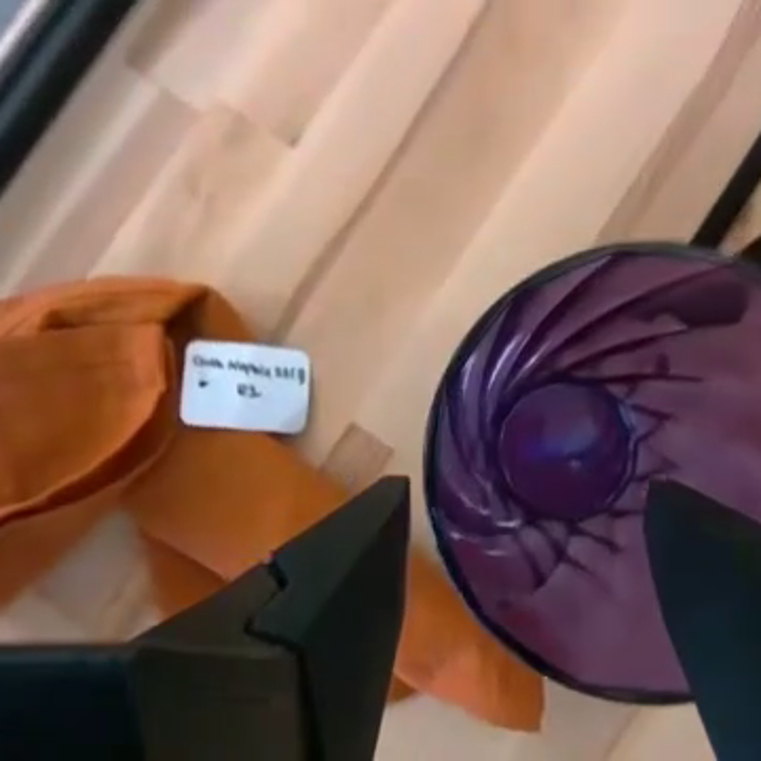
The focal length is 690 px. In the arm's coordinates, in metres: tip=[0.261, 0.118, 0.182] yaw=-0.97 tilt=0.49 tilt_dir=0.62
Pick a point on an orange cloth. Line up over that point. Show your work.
Orange cloth: pixel (41, 444)
Where the gripper would land: (519, 503)
Error right in the image ≈ -0.173 m
Error up in the image ≈ 0.019 m
Image right, in the arm's axes = (cos(yaw), sin(yaw)) = (cos(-0.97), sin(-0.97)) = (0.565, -0.825)
Image up, in the arm's axes = (-sin(yaw), cos(yaw)) = (0.825, 0.565)
Move = error right × image right + error up × image up = -0.173 × (0.565, -0.825) + 0.019 × (0.825, 0.565) = (-0.082, 0.153) m
Goal = tip + move = (0.261, 0.118) + (-0.082, 0.153) = (0.179, 0.271) m
Length of the move = √((-0.082)² + 0.153²) = 0.174 m
Lined up to begin with (within 0.02 m)? 0.174 ≥ 0.02, so no
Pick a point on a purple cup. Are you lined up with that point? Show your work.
Purple cup: pixel (654, 455)
Where the gripper would land: (519, 503)
Error right in the image ≈ 0.028 m
Error up in the image ≈ 0.010 m
Image right, in the arm's axes = (cos(yaw), sin(yaw)) = (cos(-0.97), sin(-0.97)) = (0.565, -0.825)
Image up, in the arm's axes = (-sin(yaw), cos(yaw)) = (0.825, 0.565)
Move = error right × image right + error up × image up = 0.028 × (0.565, -0.825) + 0.010 × (0.825, 0.565) = (0.024, -0.017) m
Goal = tip + move = (0.261, 0.118) + (0.024, -0.017) = (0.285, 0.101) m
Length of the move = √(0.024² + (-0.017)²) = 0.029 m
Lined up (within 0.02 m)? 0.029 ≥ 0.02, so no
